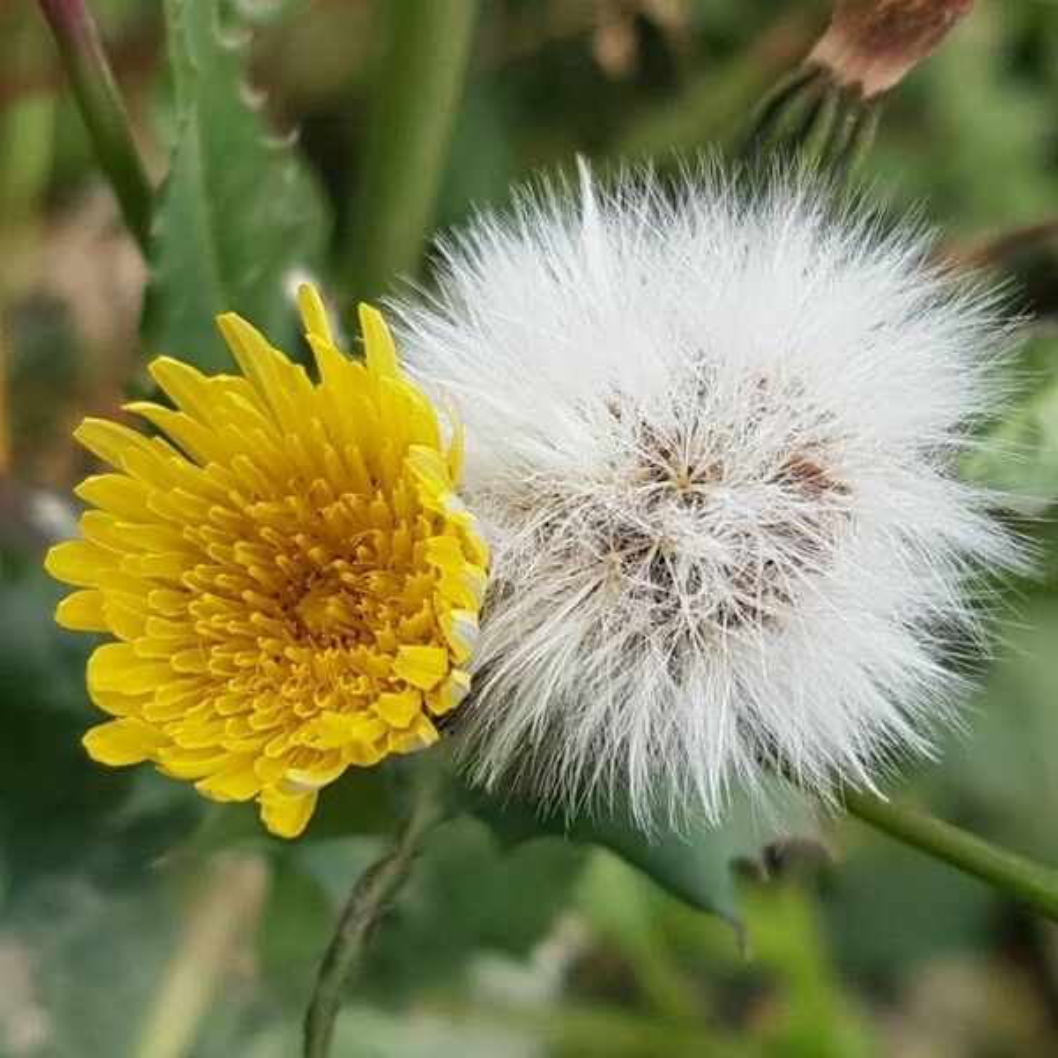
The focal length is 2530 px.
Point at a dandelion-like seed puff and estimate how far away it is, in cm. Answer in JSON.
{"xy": [711, 485], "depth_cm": 12.3}
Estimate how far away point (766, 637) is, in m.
0.12
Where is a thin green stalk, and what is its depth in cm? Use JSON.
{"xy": [371, 910], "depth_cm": 12.1}
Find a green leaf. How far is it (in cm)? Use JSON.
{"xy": [653, 850], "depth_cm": 12.8}
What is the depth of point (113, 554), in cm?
12.2
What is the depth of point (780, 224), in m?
0.13
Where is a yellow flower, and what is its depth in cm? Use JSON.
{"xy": [274, 572], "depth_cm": 12.2}
